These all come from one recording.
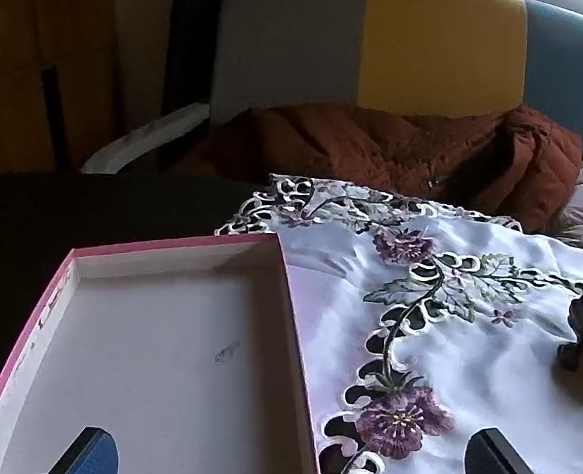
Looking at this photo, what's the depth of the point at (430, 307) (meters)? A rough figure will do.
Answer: It's 0.32 meters away.
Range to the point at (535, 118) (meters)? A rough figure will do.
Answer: The camera is 0.70 meters from the point at (535, 118).
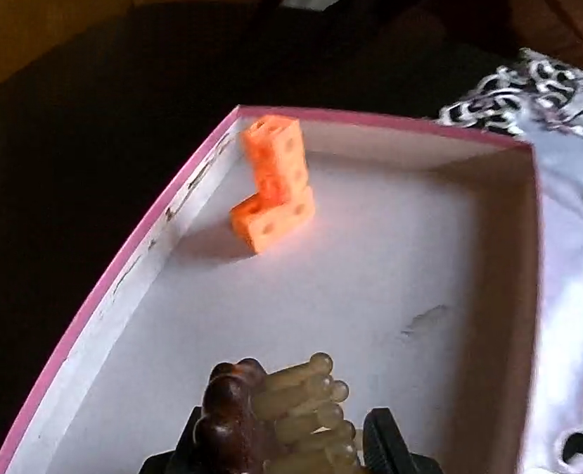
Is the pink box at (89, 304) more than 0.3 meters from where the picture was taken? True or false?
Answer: false
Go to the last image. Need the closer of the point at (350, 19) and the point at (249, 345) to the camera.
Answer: That would be the point at (249, 345).
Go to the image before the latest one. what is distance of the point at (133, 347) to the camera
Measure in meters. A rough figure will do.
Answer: I'd estimate 0.28 meters.
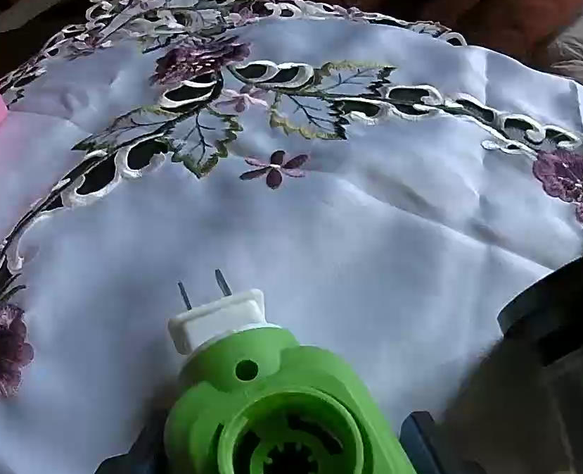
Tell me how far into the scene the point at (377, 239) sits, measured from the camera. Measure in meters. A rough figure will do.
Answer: Depth: 0.15 meters.
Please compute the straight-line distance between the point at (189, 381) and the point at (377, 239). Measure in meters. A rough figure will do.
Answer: They're about 0.09 meters apart.
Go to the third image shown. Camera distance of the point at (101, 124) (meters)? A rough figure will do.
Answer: I'd say 0.21 meters.
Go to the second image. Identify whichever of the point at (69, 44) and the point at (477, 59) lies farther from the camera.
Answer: The point at (69, 44).
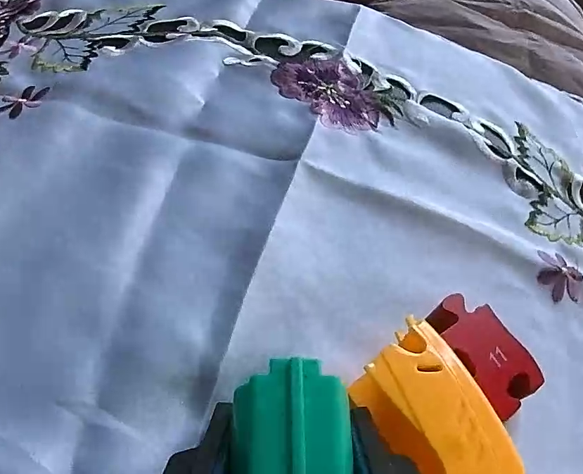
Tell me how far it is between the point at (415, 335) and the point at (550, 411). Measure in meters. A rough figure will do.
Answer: Close to 0.07 meters.
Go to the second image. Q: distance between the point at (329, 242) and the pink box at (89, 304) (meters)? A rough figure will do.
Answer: 0.12 meters
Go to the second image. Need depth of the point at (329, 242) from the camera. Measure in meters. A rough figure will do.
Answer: Estimated at 0.22 meters.
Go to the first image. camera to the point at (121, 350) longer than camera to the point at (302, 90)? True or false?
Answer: false
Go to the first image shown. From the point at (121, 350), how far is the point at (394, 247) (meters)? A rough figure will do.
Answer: 0.26 meters
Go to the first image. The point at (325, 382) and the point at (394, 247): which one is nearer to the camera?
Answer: The point at (325, 382) is the nearer one.
